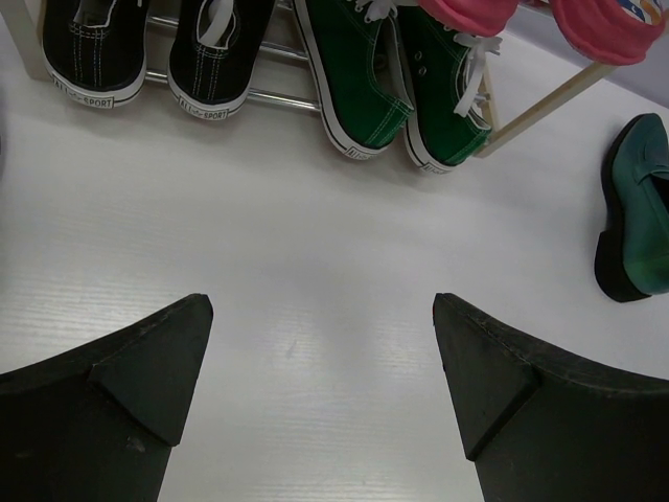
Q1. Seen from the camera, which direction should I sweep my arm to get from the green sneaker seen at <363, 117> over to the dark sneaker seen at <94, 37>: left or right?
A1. left

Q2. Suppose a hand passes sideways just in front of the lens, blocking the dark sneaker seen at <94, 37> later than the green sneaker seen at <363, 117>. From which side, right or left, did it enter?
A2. right

